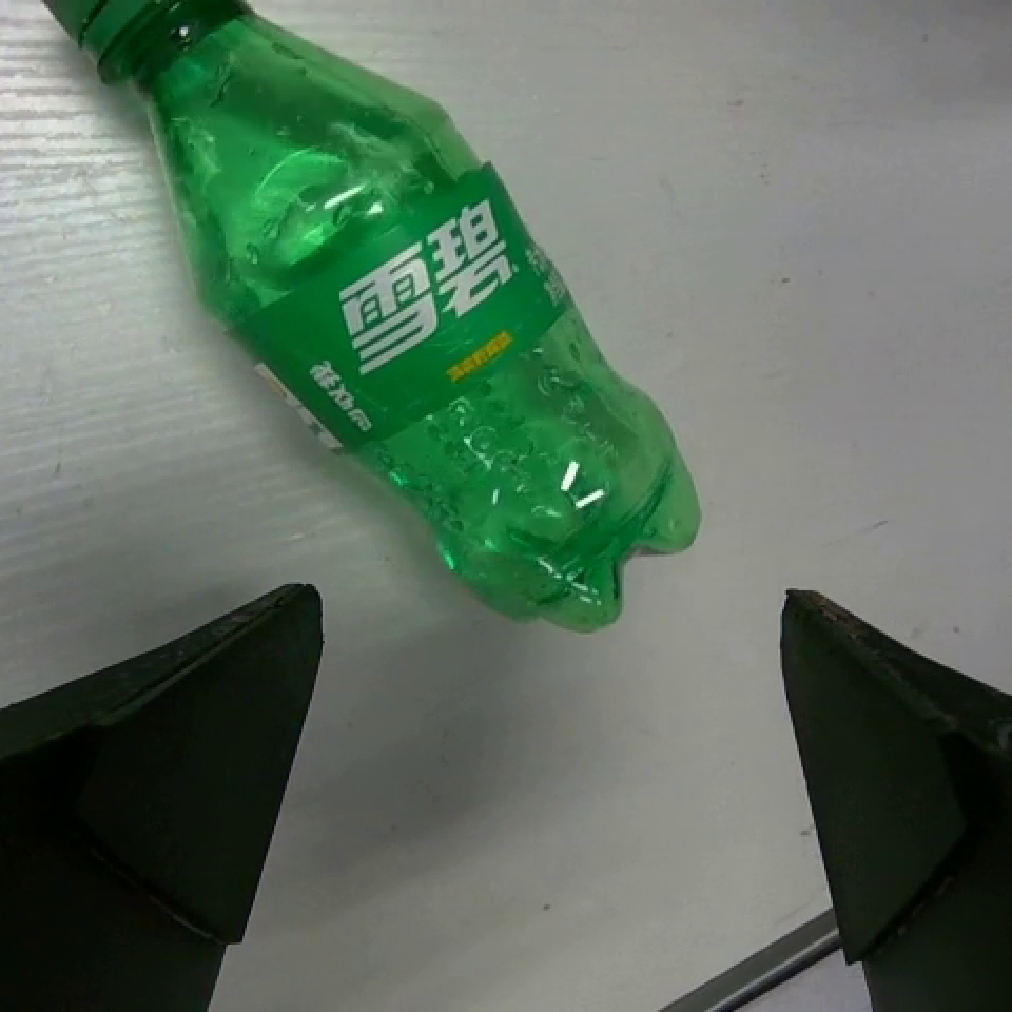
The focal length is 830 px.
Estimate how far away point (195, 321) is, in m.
0.183
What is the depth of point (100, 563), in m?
0.184
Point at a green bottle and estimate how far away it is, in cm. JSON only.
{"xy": [361, 251], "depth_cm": 14.2}
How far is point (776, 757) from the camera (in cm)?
29.7
